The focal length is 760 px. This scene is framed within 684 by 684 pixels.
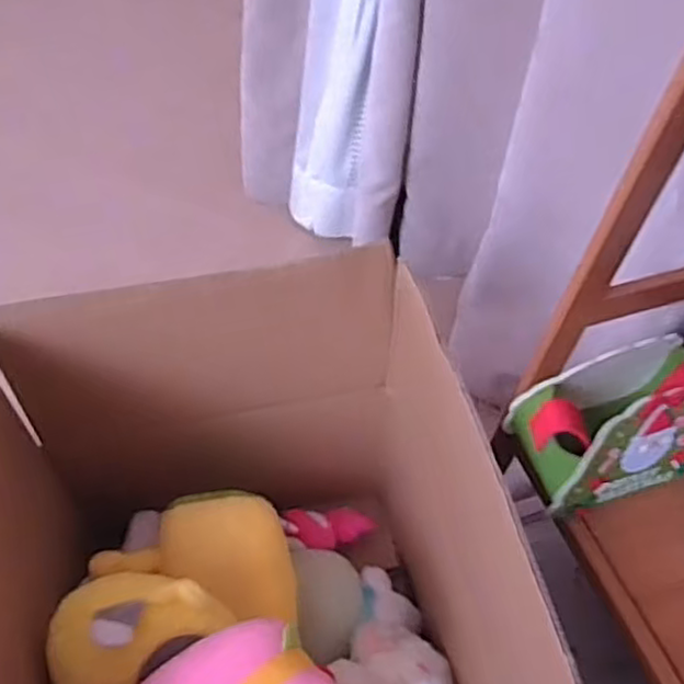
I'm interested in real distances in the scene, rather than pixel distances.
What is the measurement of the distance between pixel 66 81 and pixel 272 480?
5.305ft

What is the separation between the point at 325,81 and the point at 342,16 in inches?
3.91

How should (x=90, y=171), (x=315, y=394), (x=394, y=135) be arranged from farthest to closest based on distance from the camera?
(x=90, y=171) > (x=394, y=135) > (x=315, y=394)

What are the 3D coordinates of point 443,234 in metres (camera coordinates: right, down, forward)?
(0.166, -0.168, 1.274)

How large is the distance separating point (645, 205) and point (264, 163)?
96.4 cm

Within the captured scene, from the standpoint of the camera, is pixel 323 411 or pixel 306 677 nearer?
pixel 306 677

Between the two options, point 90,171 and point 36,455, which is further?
point 90,171

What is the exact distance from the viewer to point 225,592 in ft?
2.44

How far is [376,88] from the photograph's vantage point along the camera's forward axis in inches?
44.63

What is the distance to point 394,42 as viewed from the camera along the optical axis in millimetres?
1075

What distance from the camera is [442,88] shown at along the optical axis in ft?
3.59

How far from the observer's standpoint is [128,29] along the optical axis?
2.29 m

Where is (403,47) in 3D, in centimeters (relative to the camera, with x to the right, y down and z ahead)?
(8.3, -37.9, 107.4)

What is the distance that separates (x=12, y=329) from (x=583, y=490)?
0.52 m

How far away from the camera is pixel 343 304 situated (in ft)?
2.59

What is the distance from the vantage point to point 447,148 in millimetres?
1155

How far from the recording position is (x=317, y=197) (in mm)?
1362

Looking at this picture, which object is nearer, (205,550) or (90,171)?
(205,550)

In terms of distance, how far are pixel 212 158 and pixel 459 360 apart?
1481mm

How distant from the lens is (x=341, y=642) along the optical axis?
2.581 feet

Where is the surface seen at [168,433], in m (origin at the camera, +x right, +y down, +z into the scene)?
(-0.201, 0.109, 0.880)

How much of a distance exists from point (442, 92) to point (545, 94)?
0.961 ft

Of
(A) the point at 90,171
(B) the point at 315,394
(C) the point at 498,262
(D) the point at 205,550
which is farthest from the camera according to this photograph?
(A) the point at 90,171
